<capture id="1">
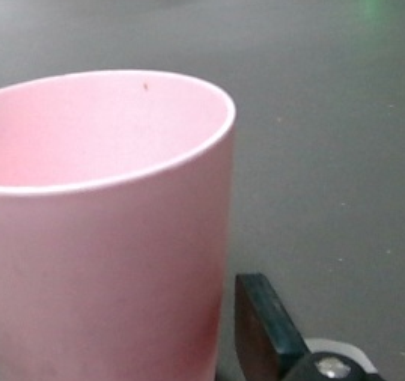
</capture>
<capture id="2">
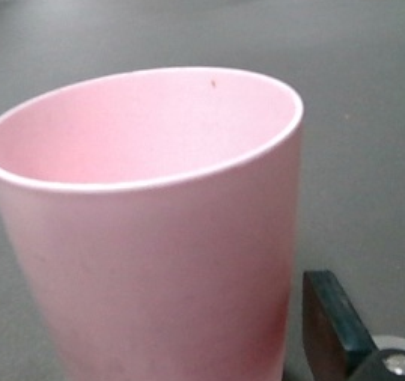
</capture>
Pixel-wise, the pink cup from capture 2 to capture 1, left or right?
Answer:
Left.
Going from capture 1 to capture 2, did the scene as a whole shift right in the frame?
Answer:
Yes.
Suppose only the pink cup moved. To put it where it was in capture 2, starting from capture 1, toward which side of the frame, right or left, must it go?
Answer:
Right.
